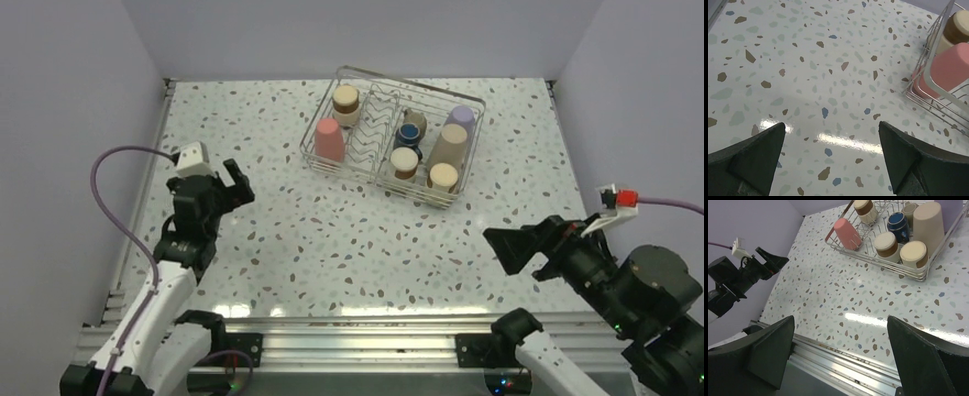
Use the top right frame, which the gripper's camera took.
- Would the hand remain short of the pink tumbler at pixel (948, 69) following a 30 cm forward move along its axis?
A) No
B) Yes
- A) No
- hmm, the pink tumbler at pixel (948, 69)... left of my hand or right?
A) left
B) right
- B) right
